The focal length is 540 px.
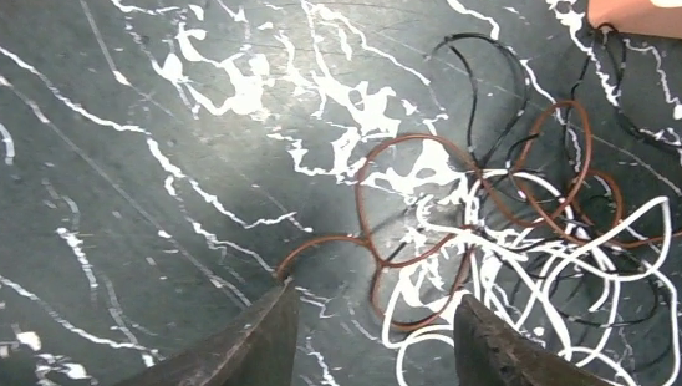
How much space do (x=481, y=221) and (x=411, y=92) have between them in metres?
0.07

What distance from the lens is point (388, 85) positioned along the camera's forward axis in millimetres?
230

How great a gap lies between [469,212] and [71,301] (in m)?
0.17

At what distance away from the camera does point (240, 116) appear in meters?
0.23

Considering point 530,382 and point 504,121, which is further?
point 504,121

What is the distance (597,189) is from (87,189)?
222 millimetres

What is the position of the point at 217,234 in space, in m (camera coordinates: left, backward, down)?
(0.051, -0.228, 0.018)

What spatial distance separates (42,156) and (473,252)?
0.18 m

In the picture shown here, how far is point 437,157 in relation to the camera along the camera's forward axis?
0.771 ft

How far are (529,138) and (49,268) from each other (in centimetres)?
21.0

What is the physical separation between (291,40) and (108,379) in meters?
0.16

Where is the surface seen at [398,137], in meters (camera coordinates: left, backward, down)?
(-0.025, -0.230, -0.023)

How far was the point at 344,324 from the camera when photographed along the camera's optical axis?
0.24 metres

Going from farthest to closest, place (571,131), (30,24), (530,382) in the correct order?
(571,131), (30,24), (530,382)

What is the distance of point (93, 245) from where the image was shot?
22.4 centimetres

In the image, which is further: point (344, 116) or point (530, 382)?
point (344, 116)

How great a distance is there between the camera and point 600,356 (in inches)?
9.91

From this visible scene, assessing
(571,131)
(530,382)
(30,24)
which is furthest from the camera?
(571,131)

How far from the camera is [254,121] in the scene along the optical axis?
8.91 inches

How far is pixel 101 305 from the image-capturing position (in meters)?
0.23

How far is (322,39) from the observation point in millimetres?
226

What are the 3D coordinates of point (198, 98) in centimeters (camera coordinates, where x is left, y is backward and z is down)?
(5.6, -22.3, -3.7)
